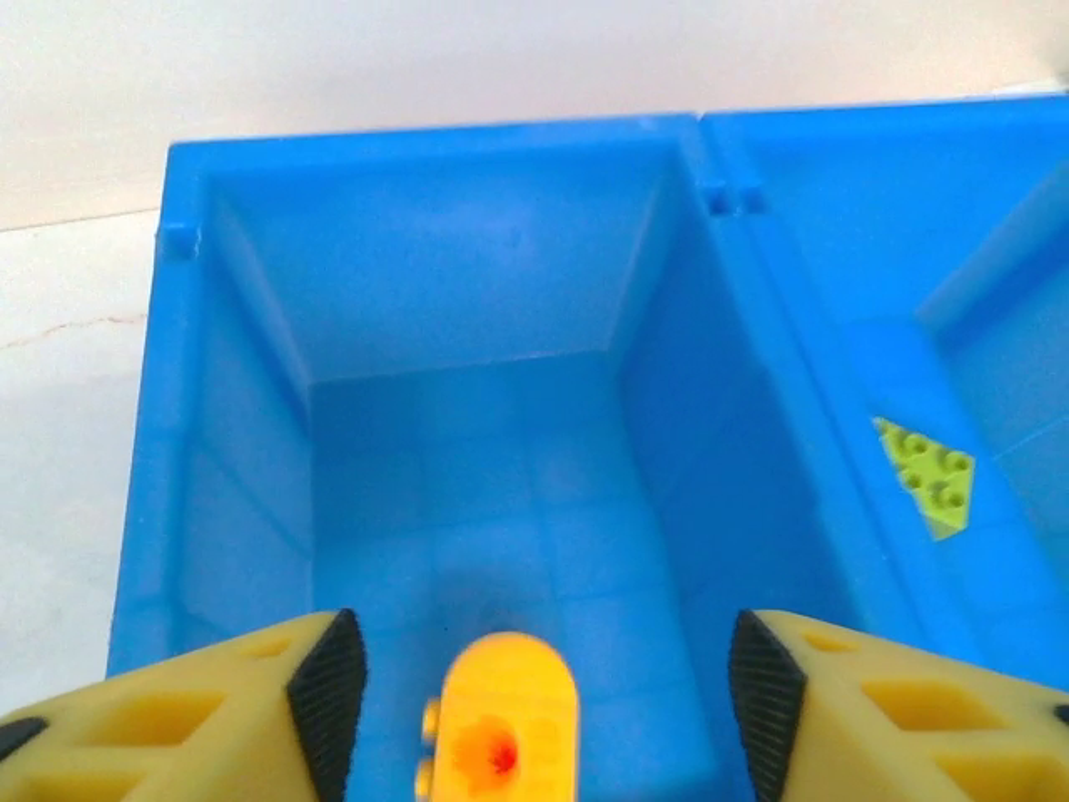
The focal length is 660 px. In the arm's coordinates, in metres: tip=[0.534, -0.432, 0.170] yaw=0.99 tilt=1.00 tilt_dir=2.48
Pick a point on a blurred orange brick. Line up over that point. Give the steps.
Blurred orange brick: pixel (500, 727)
Going straight down, the gripper lands at: (503, 717)
Gap right in the image ≈ -0.001 m
Gap up in the image ≈ -0.003 m
Image right, in the arm's axes = (cos(yaw), sin(yaw)) = (cos(0.99), sin(0.99)) = (0.549, 0.836)
Image up, in the arm's axes = (-sin(yaw), cos(yaw)) = (-0.836, 0.549)
Move = gap right × image right + gap up × image up = -0.001 × (0.549, 0.836) + (-0.003) × (-0.836, 0.549) = (0.002, -0.002) m
New position = tip + move = (0.534, -0.432) + (0.002, -0.002) = (0.536, -0.434) m
Distance to move = √(0.002² + (-0.002)²) = 0.003 m
Already lined up (within 0.02 m)? 0.003 < 0.02, so yes
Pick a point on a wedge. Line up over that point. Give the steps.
Wedge: pixel (929, 478)
Going straight down, the gripper lands at: (503, 717)
Gap right in the image ≈ 0.159 m
Gap up in the image ≈ 0.082 m
Image right, in the arm's axes = (cos(yaw), sin(yaw)) = (cos(0.99), sin(0.99)) = (0.549, 0.836)
Image up, in the arm's axes = (-sin(yaw), cos(yaw)) = (-0.836, 0.549)
Move = gap right × image right + gap up × image up = 0.159 × (0.549, 0.836) + 0.082 × (-0.836, 0.549) = (0.019, 0.178) m
New position = tip + move = (0.534, -0.432) + (0.019, 0.178) = (0.553, -0.254) m
Distance to move = √(0.019² + 0.178²) = 0.179 m
Already lined up (within 0.02 m)? 0.179 ≥ 0.02, so no
